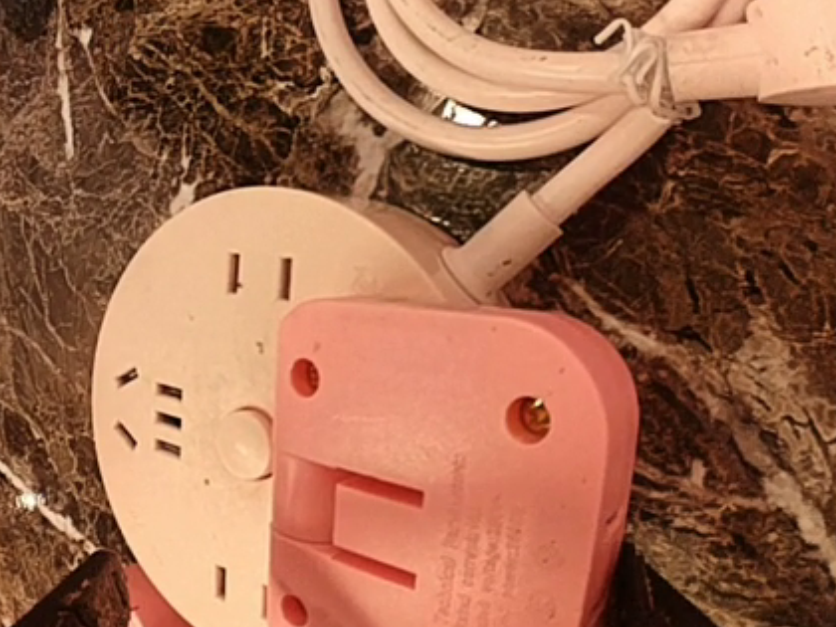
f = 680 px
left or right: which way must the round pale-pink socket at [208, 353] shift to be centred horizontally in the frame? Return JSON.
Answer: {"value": "right"}
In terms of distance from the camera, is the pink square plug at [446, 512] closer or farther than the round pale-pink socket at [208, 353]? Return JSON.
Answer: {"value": "closer"}
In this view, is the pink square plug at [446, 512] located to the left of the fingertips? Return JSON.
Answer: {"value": false}
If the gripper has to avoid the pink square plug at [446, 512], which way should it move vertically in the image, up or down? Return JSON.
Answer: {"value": "down"}
